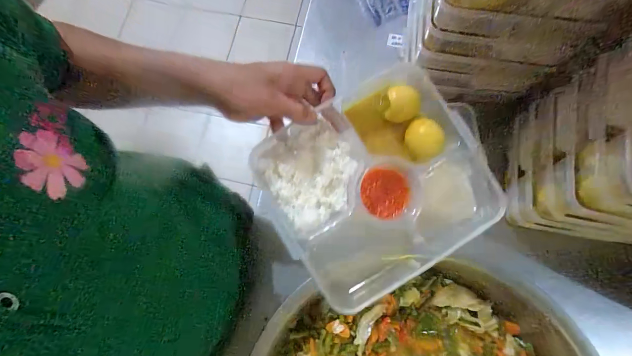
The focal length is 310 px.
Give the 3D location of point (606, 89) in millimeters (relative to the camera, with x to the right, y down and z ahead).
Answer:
(436, -133, 461)

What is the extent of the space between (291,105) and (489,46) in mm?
341

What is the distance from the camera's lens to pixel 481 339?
1.477 ft

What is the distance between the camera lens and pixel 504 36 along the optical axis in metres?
0.440

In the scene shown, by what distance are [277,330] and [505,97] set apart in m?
0.533

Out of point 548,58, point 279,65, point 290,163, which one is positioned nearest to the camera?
point 279,65

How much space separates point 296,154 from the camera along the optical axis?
1.195ft

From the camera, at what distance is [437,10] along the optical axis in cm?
44.4

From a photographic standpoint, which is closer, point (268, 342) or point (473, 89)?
point (268, 342)

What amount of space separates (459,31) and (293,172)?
327mm

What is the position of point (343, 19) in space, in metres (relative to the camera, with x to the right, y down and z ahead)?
(0.067, -0.381, 0.737)

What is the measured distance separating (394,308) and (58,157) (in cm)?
43.4

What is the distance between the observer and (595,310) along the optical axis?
52.8cm

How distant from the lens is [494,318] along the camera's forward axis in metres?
0.451

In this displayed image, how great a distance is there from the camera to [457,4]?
0.411 m

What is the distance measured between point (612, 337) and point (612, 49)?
1.510 feet

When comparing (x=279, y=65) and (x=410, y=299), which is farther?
(x=410, y=299)

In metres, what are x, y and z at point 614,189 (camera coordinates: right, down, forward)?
(0.364, 0.014, 0.375)

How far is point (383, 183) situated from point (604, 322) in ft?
1.617

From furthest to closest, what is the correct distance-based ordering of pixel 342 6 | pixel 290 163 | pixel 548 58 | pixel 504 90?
pixel 342 6 > pixel 504 90 > pixel 548 58 > pixel 290 163

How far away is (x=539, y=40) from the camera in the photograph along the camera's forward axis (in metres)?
0.436

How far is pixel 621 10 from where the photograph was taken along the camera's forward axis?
38.0 centimetres

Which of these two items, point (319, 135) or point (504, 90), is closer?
point (319, 135)
